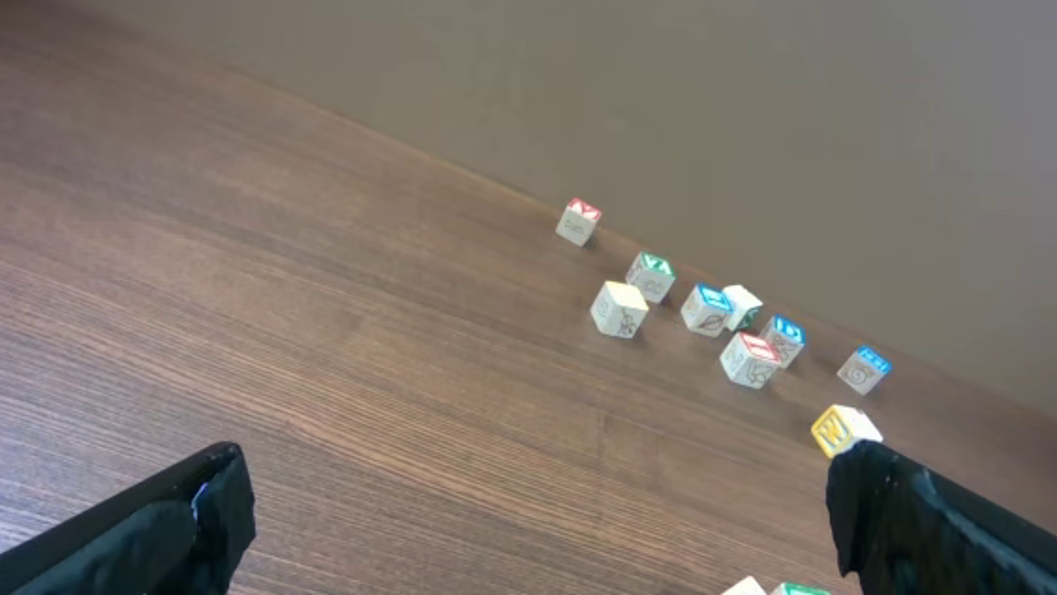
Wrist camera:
the pale cube at [618, 306] how wide

Approx. 3.9 centimeters

What's the camera's distance to the pale cube at [618, 306]?

Approx. 45.9 centimeters

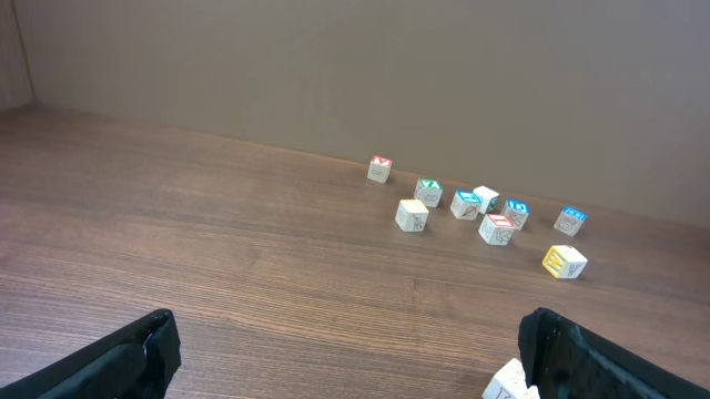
What's the camera's distance to the pale cube at [413, 212]?

Approx. 45.3 centimeters

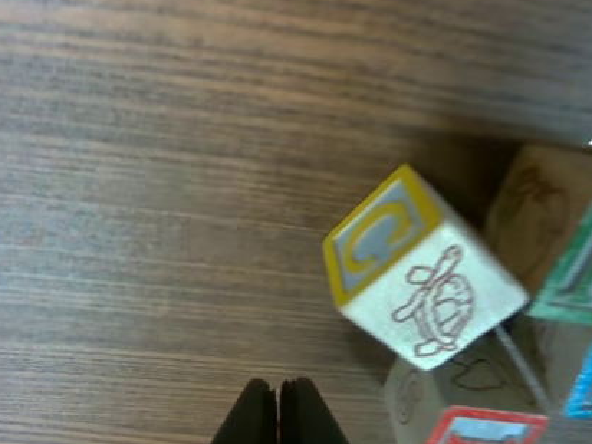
What's the camera's distance to the yellow-faced cube at [424, 289]?

Approx. 9.6 centimeters

